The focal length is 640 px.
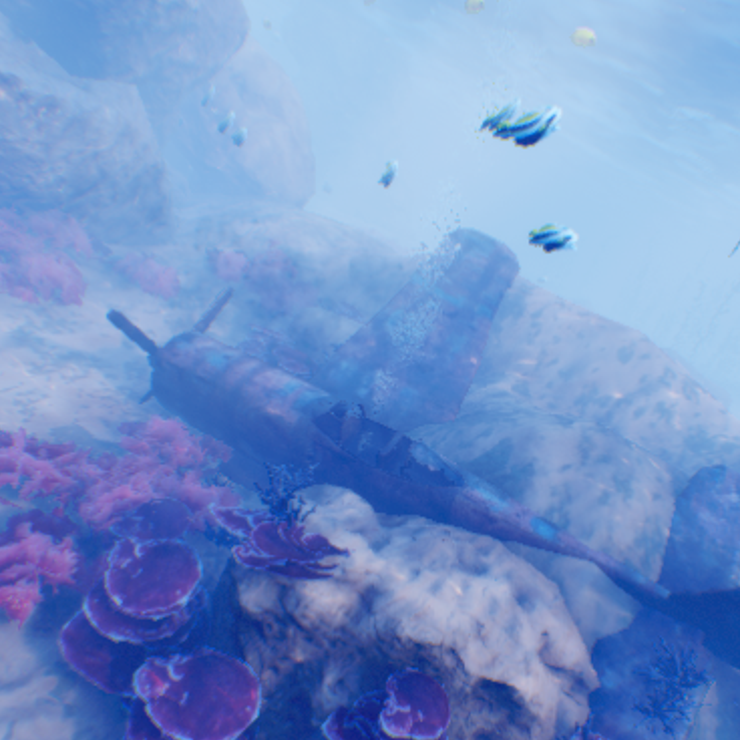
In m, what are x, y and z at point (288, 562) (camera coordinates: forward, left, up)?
(6.69, 0.81, -2.02)

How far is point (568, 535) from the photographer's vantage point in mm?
8126

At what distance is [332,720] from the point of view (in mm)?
5951

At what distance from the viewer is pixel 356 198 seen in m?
51.4

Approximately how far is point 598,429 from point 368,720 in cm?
548

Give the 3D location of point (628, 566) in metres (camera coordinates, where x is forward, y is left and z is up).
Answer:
(7.93, -3.45, -2.62)

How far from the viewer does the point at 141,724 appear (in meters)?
5.92

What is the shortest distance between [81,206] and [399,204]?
117 feet

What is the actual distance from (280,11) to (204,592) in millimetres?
65044

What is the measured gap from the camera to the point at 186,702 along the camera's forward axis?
598 cm

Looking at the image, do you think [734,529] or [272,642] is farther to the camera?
[734,529]

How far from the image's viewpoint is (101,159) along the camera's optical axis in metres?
16.0

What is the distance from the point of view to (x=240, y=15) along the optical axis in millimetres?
21457

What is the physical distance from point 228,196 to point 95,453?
59.0ft

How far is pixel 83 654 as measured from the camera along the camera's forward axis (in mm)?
6502

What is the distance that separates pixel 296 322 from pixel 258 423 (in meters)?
5.19

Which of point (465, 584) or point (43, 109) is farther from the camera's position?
point (43, 109)

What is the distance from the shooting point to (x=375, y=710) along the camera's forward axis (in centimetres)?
584

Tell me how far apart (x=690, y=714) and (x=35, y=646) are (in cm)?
742

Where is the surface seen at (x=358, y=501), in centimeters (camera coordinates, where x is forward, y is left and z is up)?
(850, 10, -178)

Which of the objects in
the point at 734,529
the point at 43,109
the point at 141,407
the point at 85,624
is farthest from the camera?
the point at 43,109

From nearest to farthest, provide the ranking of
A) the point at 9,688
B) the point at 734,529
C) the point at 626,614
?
the point at 9,688 < the point at 626,614 < the point at 734,529

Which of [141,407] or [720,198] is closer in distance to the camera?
[141,407]
